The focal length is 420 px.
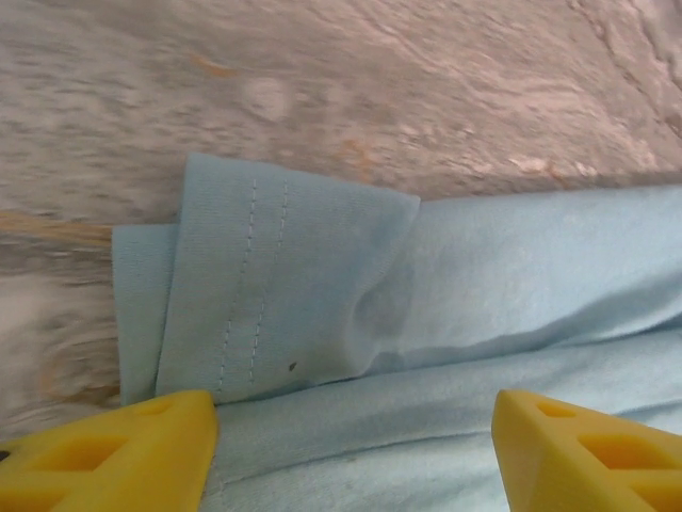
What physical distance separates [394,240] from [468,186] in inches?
1.28

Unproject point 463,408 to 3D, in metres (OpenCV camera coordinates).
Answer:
(0.032, 0.041, 0.114)

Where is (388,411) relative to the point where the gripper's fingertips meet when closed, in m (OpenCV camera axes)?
(0.010, 0.005, 0.014)

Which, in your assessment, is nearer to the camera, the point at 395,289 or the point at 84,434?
the point at 84,434

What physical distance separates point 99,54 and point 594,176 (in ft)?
0.478

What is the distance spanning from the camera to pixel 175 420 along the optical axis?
7.7 cm

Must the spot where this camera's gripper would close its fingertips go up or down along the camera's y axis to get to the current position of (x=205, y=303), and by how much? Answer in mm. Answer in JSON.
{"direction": "up", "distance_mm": 25}

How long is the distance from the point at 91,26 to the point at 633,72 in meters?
0.163

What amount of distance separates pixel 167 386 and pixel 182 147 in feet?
0.173

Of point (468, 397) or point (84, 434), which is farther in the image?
point (468, 397)

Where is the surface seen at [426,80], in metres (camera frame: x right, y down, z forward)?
(0.022, -0.048, 0.113)

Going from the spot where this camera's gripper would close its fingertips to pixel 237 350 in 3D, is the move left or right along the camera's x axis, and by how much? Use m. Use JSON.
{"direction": "left", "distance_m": 0.026}

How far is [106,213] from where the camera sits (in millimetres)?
88

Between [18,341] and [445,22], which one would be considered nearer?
[18,341]

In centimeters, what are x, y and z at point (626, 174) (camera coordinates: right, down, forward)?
(9.8, -2.9, 14.5)

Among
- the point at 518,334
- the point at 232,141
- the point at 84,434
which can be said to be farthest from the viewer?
the point at 518,334

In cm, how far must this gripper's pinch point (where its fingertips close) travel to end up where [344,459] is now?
2.0

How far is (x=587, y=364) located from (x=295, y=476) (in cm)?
9.6

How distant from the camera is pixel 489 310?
11.8cm

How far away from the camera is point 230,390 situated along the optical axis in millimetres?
95

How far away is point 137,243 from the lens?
0.089m

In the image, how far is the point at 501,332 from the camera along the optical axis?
4.79 inches

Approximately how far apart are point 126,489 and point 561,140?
143 millimetres

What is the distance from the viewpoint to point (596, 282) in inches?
5.29

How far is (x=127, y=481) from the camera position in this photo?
0.060 m

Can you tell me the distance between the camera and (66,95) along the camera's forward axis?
0.084 metres

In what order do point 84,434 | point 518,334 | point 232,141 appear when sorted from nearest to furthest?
point 84,434
point 232,141
point 518,334
